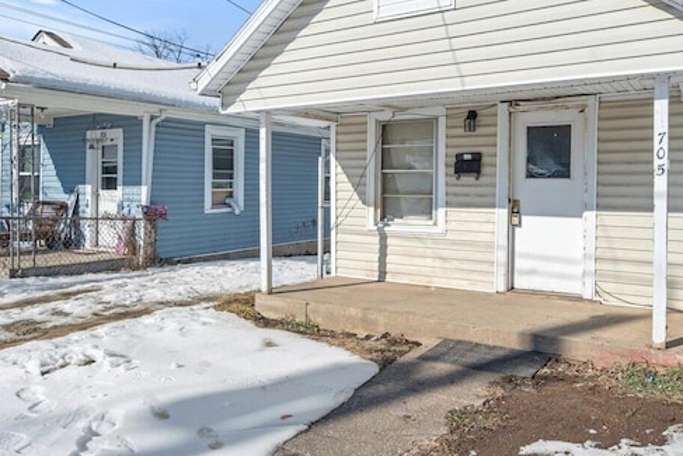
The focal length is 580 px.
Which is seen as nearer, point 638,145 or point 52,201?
point 638,145

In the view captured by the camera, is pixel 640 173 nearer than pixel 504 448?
No

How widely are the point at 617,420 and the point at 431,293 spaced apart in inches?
129

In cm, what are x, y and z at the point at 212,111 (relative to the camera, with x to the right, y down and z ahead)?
(-253, -230, 1148)

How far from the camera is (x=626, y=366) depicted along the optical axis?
14.7 feet

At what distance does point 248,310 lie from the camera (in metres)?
6.99

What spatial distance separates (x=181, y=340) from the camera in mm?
5708

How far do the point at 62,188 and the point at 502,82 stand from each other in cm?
1038

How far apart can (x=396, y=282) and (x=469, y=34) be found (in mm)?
3492

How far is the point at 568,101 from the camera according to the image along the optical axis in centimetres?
614

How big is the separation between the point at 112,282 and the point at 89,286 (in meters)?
0.43

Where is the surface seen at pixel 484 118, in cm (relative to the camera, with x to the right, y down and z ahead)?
(171, -131, 676)

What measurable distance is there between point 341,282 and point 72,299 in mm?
3632

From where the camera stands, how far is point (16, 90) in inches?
361

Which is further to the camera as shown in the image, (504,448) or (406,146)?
(406,146)

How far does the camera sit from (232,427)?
3813 millimetres

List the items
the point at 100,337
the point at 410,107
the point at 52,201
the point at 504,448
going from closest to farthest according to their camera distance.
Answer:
the point at 504,448 → the point at 100,337 → the point at 410,107 → the point at 52,201

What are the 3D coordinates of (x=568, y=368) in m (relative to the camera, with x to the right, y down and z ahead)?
(1.87, 1.15, 4.67)

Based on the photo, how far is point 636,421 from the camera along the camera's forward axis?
142 inches

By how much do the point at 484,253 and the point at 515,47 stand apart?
271 centimetres

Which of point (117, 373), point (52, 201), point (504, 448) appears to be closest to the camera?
point (504, 448)

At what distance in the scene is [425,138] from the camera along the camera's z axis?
24.1 ft

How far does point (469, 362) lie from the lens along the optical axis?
485cm
